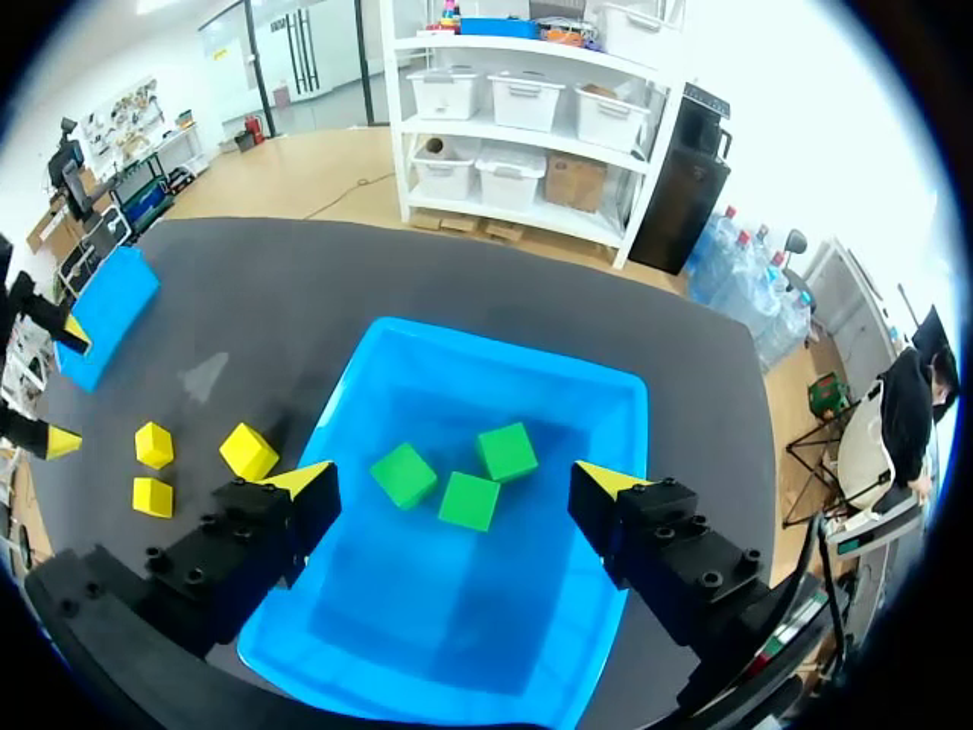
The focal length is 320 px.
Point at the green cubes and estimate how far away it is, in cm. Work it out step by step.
Location: (505, 450)
Edge pixels: (497, 427), (516, 479)
Apparent size = √((516 - 497)² + (479 - 427)²) = 55 px
Actual size ≈ 3.3 cm
Depth = focal length × actual size / apparent size = 320 × 3.3 / 55 = 19.2 cm
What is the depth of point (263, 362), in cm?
25.6
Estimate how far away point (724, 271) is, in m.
0.992
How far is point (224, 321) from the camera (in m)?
0.284
